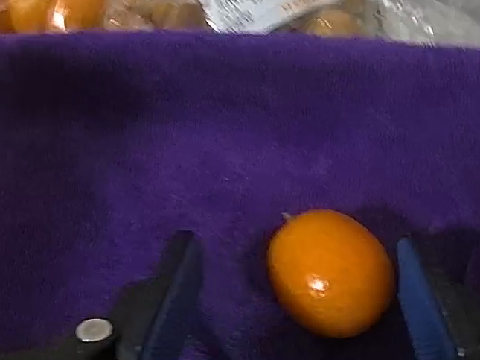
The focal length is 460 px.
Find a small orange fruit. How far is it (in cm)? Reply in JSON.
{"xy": [329, 269], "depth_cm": 11.0}
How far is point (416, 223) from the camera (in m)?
0.139
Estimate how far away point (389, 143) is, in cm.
14.4
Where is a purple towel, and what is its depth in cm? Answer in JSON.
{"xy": [44, 165], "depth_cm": 16.5}
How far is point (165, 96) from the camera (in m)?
0.160
